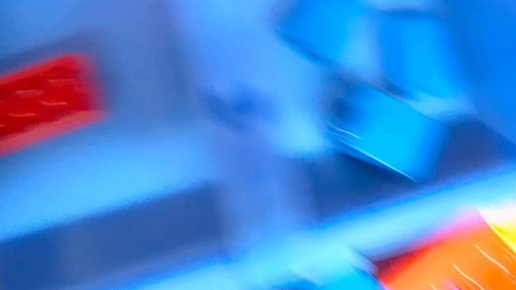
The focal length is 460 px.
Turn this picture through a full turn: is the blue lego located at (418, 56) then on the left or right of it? Right.
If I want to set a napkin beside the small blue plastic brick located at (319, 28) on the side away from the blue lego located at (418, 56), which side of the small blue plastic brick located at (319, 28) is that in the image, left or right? Left.
